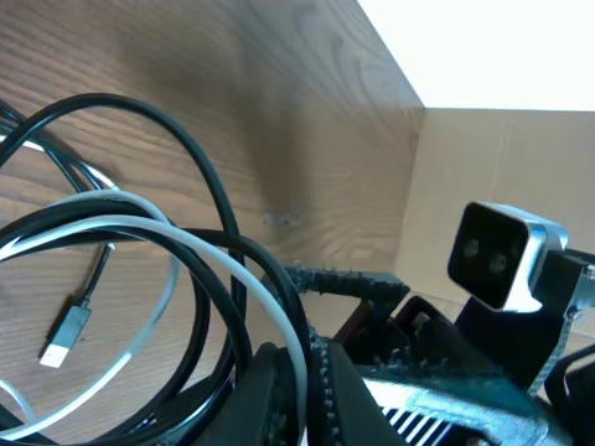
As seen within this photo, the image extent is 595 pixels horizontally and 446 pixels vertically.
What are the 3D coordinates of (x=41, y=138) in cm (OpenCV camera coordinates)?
(-14.6, -4.9, 23.1)

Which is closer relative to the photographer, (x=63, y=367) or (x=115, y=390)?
(x=63, y=367)

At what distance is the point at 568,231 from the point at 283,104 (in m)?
0.62

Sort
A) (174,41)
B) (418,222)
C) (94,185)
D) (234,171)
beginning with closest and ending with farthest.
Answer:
(94,185), (174,41), (234,171), (418,222)

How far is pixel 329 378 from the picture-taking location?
76 mm

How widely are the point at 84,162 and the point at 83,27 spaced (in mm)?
80

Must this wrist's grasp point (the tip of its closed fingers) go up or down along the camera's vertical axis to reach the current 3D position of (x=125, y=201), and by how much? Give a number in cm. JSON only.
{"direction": "up", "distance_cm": 4.0}

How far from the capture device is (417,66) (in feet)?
2.33

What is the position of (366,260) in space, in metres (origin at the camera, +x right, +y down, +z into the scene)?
(0.127, 0.070, 0.742)

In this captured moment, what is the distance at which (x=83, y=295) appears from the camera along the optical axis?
0.27 meters

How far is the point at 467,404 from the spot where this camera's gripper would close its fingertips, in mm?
65

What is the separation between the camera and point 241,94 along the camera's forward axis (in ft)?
1.22

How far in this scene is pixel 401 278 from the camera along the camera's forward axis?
35.17 inches

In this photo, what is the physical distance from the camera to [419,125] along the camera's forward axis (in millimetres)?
894

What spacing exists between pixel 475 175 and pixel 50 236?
33.60 inches

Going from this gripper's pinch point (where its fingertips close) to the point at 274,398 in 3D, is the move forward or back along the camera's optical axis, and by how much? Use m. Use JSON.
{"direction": "back", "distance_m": 0.018}

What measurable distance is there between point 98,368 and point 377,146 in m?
0.54

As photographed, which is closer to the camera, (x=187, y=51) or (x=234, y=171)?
(x=187, y=51)

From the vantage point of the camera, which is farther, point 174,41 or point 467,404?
point 174,41

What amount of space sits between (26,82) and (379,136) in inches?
22.06

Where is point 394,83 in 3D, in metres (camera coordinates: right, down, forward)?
(0.173, -0.247, 0.709)

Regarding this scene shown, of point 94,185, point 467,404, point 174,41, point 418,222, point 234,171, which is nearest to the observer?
point 467,404

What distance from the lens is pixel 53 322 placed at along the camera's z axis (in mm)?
258

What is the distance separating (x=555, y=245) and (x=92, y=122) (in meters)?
0.26

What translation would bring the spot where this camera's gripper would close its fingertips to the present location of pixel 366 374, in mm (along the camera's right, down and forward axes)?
(21, 13, 28)

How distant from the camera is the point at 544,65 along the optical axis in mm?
616

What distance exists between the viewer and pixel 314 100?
0.48 meters
